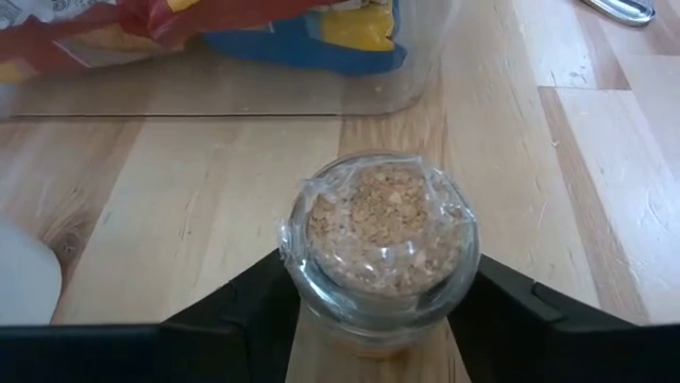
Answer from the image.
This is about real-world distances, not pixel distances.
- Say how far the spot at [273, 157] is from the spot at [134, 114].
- ~0.069 m
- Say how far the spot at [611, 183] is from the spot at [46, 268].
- ~0.208 m
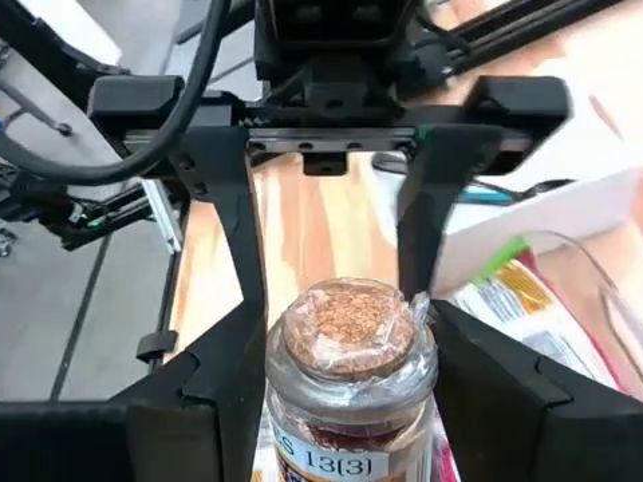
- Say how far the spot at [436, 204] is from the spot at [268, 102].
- ~0.076 m
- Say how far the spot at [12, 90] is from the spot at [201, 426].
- ~4.067 m
